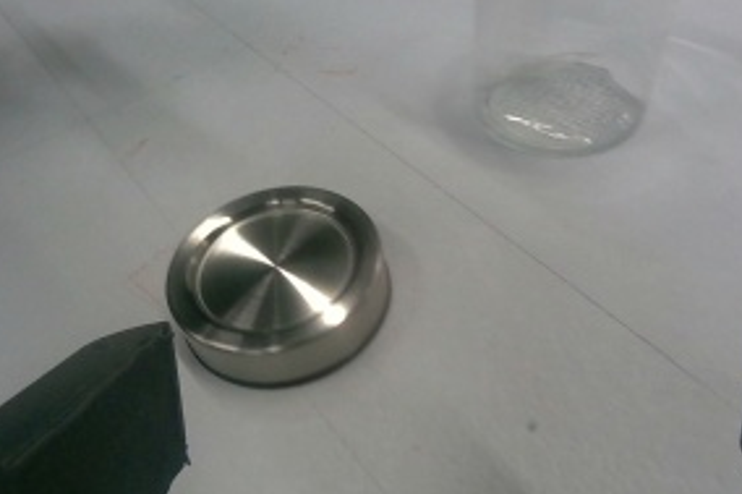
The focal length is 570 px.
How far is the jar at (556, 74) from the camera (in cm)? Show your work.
Physical size: about 8.5 cm
Edge pixels: (474, 74), (654, 74)
Size in the image = 654 - 474 = 180 px
Depth = focal length * physical size / size in the image = 570 * 8.5 / 180 = 26.9 cm
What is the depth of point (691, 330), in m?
0.182
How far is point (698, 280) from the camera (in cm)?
19.3
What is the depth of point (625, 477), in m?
0.156
